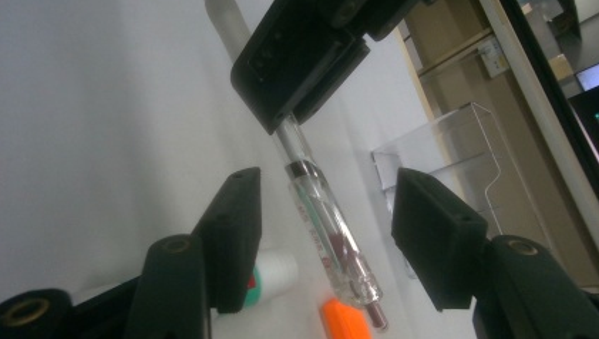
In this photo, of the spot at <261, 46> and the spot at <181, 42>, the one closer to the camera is the spot at <261, 46>.
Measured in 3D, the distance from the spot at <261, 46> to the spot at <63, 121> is 10.7 cm.
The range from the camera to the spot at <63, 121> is 13.8 cm.
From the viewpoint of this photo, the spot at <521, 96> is 135.8 cm away.
